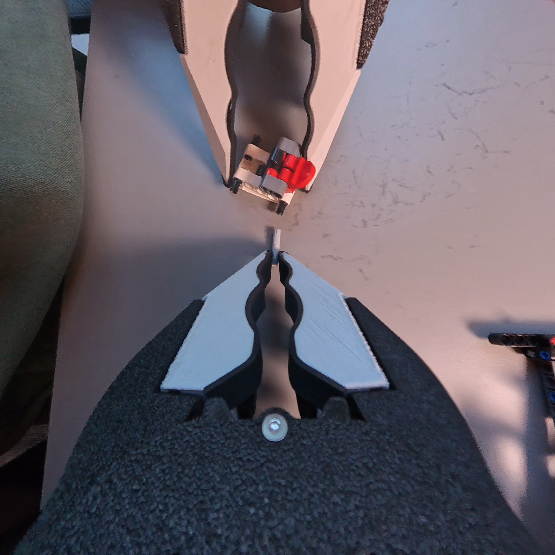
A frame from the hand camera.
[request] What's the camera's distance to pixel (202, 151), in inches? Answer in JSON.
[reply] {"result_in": 6.5}
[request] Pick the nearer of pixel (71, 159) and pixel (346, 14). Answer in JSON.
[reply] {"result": "pixel (346, 14)"}
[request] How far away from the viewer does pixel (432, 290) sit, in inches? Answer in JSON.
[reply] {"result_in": 6.0}
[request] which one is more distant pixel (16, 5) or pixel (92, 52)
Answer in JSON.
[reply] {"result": "pixel (92, 52)"}
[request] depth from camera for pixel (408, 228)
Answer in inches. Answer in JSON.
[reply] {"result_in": 6.2}
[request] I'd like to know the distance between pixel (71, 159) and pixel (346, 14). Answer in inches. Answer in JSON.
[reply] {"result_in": 6.3}
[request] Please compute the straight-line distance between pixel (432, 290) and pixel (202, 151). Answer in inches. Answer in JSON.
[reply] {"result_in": 7.2}
